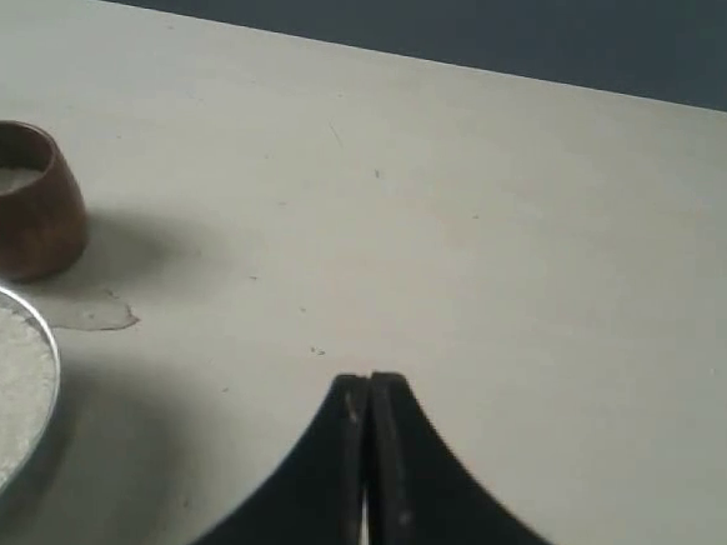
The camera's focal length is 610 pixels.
Prompt: Could you estimate how far pixel (545,270) is from the camera (m)?
Response: Its depth is about 0.452 m.

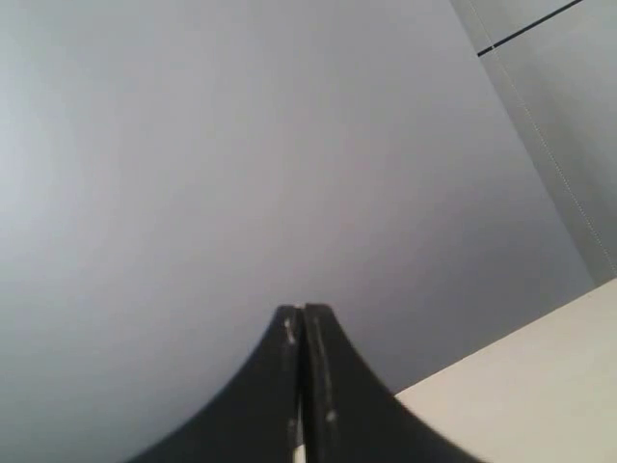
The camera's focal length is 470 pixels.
Prompt: Could you estimate how far pixel (73,262) is from the camera (m)?
Response: Its depth is about 0.895 m.

